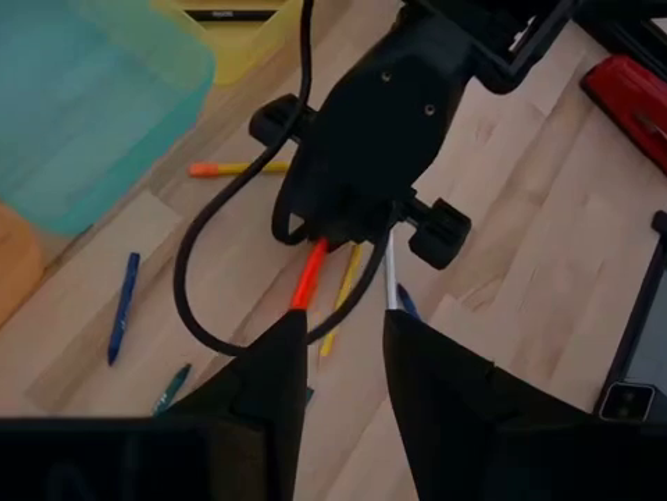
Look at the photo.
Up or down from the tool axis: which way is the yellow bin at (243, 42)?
You'd move up.
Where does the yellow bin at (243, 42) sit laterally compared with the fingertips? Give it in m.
Estimate: 0.077 metres left.
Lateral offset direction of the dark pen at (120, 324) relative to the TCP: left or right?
My answer: left.
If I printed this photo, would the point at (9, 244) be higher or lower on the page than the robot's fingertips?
The point at (9, 244) is higher in the photo.
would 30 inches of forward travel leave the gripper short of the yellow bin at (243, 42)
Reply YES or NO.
NO.
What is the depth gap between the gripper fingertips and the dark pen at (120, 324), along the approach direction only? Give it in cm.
The dark pen at (120, 324) is 20.9 centimetres ahead.
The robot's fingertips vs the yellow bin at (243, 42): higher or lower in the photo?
In the photo, the robot's fingertips appear lower than the yellow bin at (243, 42).
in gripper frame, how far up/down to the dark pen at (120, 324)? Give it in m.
The gripper should go 0.113 metres down.
